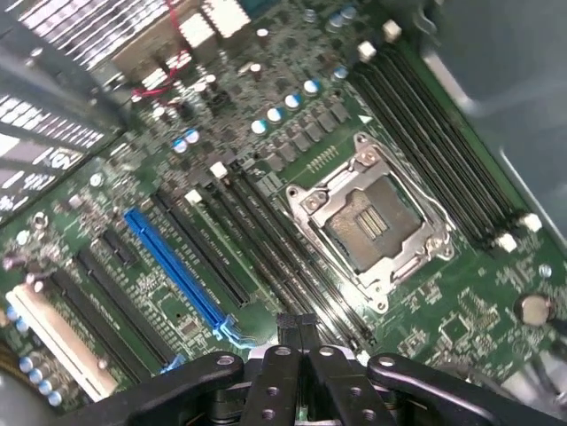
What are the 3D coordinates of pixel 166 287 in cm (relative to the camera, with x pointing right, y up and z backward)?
(-7.5, -4.6, -22.5)

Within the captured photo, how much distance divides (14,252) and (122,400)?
0.196 meters

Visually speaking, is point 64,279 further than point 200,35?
Yes

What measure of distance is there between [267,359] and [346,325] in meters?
0.138

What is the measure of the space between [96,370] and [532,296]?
28.7 cm

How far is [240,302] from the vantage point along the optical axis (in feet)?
0.715

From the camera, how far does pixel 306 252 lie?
0.734ft

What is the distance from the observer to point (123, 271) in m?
0.223

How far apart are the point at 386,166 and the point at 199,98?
0.413 ft

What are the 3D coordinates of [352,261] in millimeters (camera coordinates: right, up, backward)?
(45, -29, -226)

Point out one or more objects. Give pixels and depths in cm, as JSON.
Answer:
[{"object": "motherboard", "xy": [417, 329], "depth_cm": 23.3}, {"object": "open processor socket", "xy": [373, 223], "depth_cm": 22.7}]

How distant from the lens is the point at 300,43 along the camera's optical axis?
0.224m

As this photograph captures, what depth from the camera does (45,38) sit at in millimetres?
145

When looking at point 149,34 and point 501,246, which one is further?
point 501,246

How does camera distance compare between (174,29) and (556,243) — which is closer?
(174,29)

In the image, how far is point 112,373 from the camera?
0.735 feet

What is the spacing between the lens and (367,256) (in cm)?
22.6

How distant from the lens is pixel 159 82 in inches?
8.08
